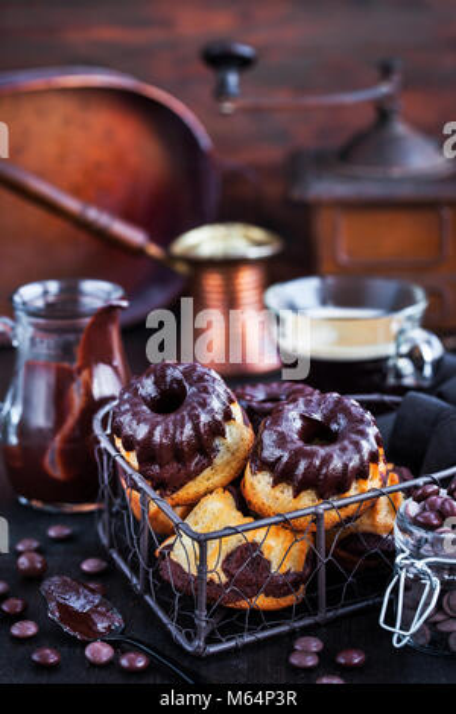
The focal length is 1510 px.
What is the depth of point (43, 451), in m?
0.840
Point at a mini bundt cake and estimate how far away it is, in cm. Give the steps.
Location: (239, 559)
Endpoints: (164, 541), (307, 576)
Span in the image = √((307 - 164)² + (576 - 541)²) = 147 px
Physical span ≈ 7.0 cm
Distance from the camera = focal length × physical span / span in the image = 1510 × 7.0 / 147 = 71.9 cm
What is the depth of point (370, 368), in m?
0.921
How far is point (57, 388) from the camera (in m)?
0.839
